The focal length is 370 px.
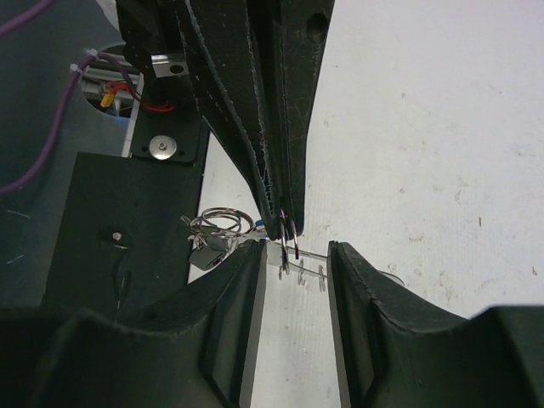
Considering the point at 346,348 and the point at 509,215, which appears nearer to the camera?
the point at 346,348

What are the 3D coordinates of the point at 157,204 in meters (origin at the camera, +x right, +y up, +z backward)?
(-0.121, 0.000, -0.407)

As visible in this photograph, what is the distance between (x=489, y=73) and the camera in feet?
1.68

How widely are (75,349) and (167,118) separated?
0.42 meters

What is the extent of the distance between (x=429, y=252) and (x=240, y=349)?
380 mm

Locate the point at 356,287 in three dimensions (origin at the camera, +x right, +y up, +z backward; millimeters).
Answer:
(22, -22, -94)

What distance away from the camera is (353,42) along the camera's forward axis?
498 mm

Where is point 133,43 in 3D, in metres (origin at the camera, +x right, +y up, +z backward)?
(-0.123, 0.142, -0.337)

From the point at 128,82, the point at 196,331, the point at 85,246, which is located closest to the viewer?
the point at 196,331

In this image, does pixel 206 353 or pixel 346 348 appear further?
pixel 346 348

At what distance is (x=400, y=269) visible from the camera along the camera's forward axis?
16.58 inches

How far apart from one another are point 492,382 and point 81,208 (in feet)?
1.39

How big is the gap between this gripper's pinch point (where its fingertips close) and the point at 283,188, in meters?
0.03

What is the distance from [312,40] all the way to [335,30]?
0.43 metres

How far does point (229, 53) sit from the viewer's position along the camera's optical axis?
11.9 cm

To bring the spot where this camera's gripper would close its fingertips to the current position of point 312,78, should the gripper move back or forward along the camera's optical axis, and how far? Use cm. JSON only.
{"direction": "back", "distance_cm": 2.1}

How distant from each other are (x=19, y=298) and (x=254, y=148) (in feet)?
1.17

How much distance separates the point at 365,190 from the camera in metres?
0.44

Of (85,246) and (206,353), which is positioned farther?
(85,246)

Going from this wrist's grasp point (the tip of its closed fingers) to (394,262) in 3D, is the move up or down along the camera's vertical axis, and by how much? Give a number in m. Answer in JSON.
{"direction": "down", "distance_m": 0.050}

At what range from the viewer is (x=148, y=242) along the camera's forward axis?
1.299 feet

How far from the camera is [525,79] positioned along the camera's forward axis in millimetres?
518

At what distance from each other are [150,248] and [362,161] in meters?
0.26

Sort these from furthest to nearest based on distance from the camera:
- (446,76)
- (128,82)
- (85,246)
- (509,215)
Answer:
(446,76) → (509,215) → (128,82) → (85,246)

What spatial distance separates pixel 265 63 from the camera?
127 mm

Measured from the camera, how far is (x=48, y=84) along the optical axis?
435 mm

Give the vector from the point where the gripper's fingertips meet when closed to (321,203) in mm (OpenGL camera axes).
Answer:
(49, 18, -283)
